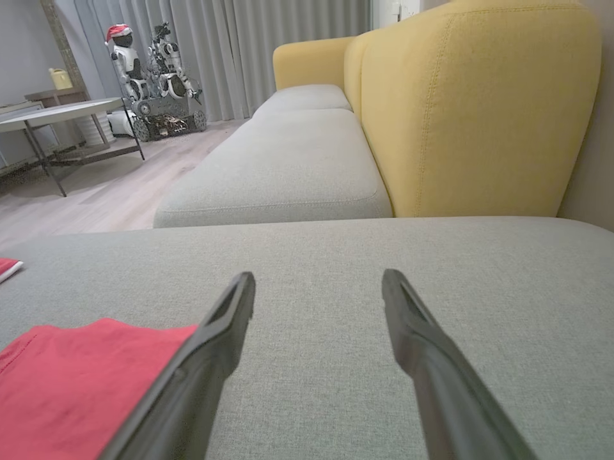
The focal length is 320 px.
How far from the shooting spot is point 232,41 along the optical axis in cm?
356.2

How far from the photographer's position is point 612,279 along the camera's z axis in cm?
33.9

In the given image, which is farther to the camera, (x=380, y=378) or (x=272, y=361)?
(x=272, y=361)

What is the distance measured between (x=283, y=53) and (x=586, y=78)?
2764 millimetres

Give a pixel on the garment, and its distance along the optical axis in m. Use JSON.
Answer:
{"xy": [52, 390], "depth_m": 0.239}

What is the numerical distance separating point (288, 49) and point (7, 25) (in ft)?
7.711

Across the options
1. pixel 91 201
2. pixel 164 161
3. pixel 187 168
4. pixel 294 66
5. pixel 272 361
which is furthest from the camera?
pixel 294 66

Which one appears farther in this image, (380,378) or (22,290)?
(22,290)

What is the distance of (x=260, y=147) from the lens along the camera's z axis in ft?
3.276

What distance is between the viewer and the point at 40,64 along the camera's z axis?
9.710 ft

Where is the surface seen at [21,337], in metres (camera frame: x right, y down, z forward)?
(-0.282, 0.105, 0.298)

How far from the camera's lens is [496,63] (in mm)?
504

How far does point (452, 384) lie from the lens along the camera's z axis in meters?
0.065

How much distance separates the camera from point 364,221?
0.523 meters

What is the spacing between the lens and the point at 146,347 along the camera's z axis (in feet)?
0.837

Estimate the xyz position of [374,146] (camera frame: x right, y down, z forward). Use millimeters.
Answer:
(219, -271, 1046)

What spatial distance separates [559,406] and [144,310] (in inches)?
15.82

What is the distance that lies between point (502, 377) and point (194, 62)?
4.208m
